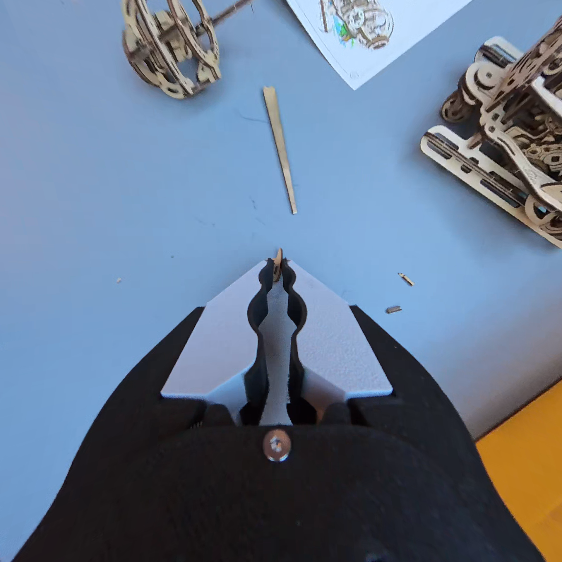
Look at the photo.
### Say the depth of the long thin wooden strip at pixel (279,149).
Options: 165 millimeters | 84 millimeters
165 millimeters

### Q: distance between the round cage-like wooden sub-assembly at pixel (171,45) and the large wooden model at pixel (510,130)?
Options: 420 millimeters | 209 millimeters
209 millimeters

### How far from the long thin wooden strip at pixel (279,149) is the yellow bin at pixel (529,450)?
Options: 493 millimeters | 1044 millimeters | 2212 millimeters | 233 millimeters
233 millimeters

### Kindly provide the distance between point (128,97) and point (15,175).
Options: 276 millimeters | 52 millimeters | 159 millimeters | 91 millimeters
91 millimeters

### Tell me the distance between the camera and the large wooden model at pixel (510,130).
Options: 74 millimeters | 516 millimeters | 270 millimeters | 142 millimeters
142 millimeters

### Give me the depth of the yellow bin at pixel (529,450).
Options: 61 millimeters | 129 millimeters
129 millimeters

### Looking at this photo, what's the depth of point (430,204)?
Options: 275 millimeters | 170 millimeters
170 millimeters

